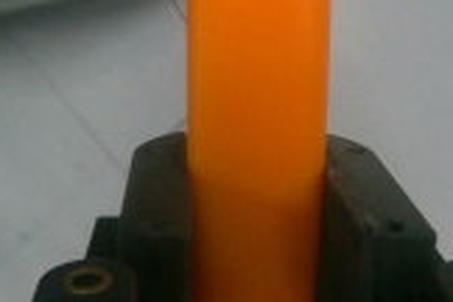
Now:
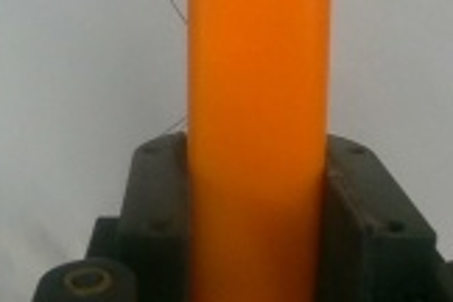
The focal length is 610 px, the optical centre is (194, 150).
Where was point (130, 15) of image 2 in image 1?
out of view
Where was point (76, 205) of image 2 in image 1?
out of view
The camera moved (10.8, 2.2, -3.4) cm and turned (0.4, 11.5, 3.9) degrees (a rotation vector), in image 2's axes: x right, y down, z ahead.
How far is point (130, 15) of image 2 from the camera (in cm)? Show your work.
In image 1: out of view, so can't triangulate
Depth by eye ≈ 23.2 cm
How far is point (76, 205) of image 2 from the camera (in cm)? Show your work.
In image 1: out of view, so can't triangulate
Depth by eye ≈ 21.2 cm
